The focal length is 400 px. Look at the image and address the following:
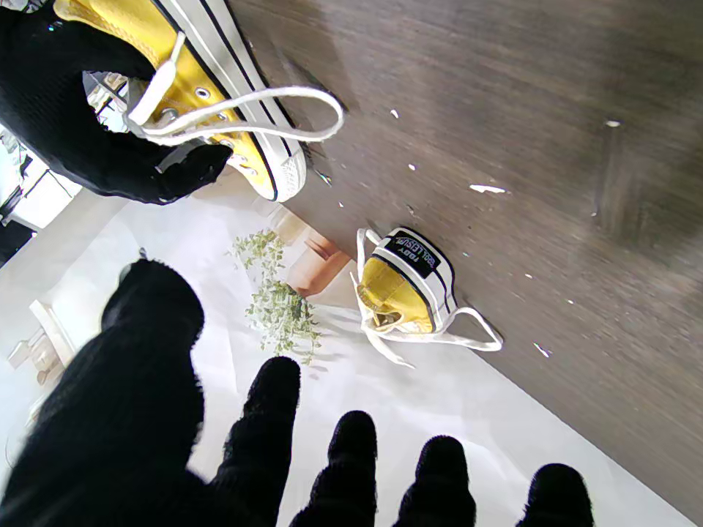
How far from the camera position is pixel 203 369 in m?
0.671

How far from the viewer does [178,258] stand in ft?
2.560

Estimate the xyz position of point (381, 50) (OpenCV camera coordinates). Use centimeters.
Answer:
(1.1, -8.1, 15.9)

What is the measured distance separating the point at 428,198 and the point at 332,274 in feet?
1.420

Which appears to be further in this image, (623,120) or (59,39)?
(59,39)

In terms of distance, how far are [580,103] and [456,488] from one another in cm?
10.8

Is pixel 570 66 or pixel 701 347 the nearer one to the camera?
pixel 570 66

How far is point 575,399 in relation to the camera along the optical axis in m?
0.366

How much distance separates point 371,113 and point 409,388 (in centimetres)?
42.9

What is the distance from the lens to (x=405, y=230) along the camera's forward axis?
32.4 cm

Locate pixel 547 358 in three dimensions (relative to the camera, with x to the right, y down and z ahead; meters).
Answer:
(0.162, 0.079, 0.336)

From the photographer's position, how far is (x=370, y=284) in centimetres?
31.5

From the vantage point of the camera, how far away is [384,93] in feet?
0.606

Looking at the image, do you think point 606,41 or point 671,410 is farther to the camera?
point 671,410

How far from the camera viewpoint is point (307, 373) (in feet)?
2.018

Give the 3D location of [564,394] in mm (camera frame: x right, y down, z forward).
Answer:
(202, 126, 386)

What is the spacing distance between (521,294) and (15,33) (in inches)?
12.05

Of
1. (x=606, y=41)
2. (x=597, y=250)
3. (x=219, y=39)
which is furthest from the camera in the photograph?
(x=219, y=39)

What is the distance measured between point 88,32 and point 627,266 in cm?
26.1

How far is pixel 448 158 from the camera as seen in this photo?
188 millimetres

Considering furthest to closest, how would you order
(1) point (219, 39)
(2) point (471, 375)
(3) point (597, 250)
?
(2) point (471, 375), (1) point (219, 39), (3) point (597, 250)

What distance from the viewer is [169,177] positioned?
0.244 m

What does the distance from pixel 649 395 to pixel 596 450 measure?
0.930 feet
